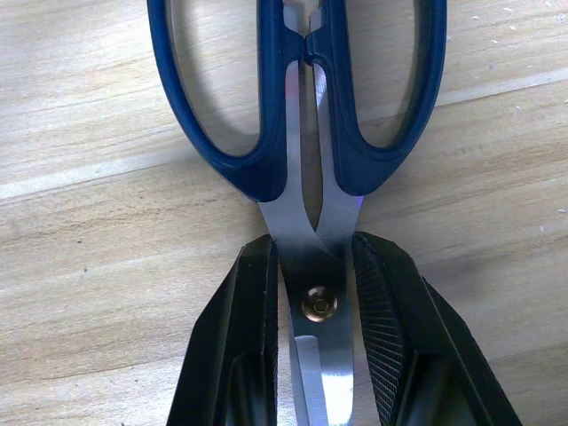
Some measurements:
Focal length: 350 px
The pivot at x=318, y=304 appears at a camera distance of 97 mm.
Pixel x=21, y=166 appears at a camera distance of 108 mm.
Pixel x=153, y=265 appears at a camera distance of 108 mm.
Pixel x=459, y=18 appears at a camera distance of 108 mm.
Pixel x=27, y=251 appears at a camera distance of 108 mm.
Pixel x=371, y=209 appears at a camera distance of 106 mm.
